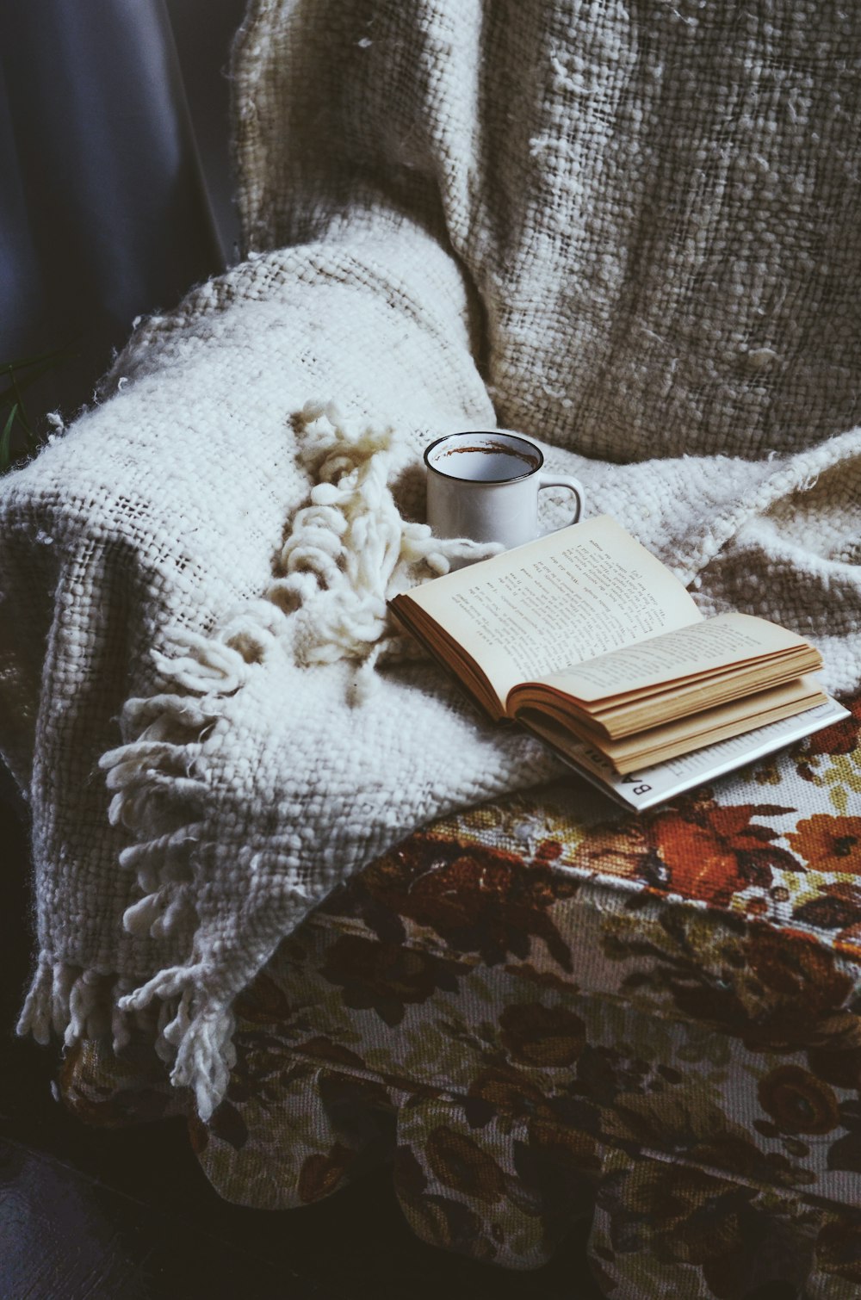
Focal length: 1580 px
- camera-to-open book at (610, 652) distance: 96.2 cm
- which bigger the white enamel mug at (489, 486) vs the dark rim of mug at (484, 436): The white enamel mug
- viewer distance to the white enamel mug at (489, 486): 101.4 cm
